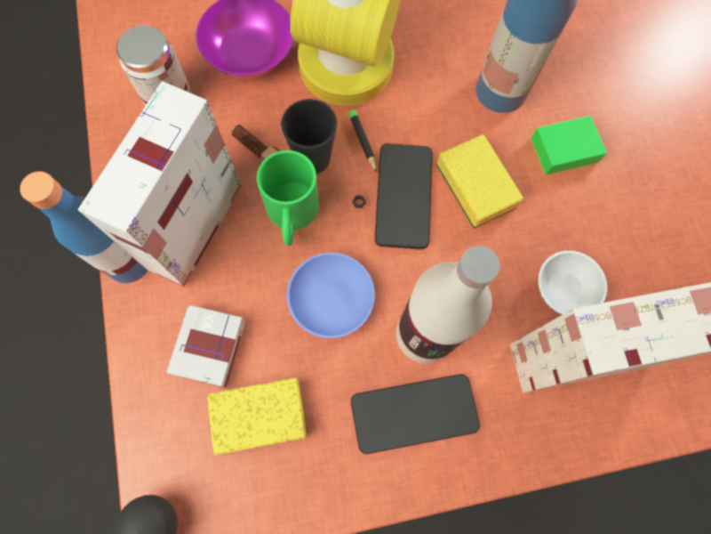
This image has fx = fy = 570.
How far away does the box at <166, 185> sit from the point where this was shot (cm)? A rough figure will do. Digits only.
57
Checking: how far is the bowl at <571, 281> from the box at <166, 185> (cm)? A rough figure will do. Digits only.
52
Out of the spot at pixel <379, 162> and the spot at pixel <408, 460>, which is closer in?
spot at pixel <408, 460>
